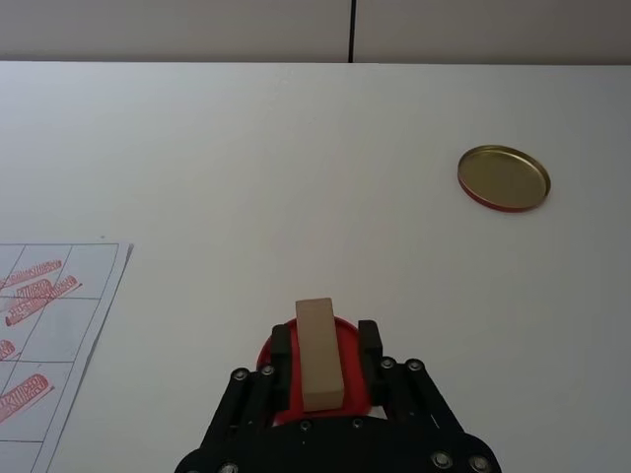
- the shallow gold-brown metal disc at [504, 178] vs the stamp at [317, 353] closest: the stamp
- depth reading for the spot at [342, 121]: 31 centimeters
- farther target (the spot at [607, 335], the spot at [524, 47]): the spot at [524, 47]
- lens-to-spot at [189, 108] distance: 33 centimeters
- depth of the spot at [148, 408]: 20 centimeters
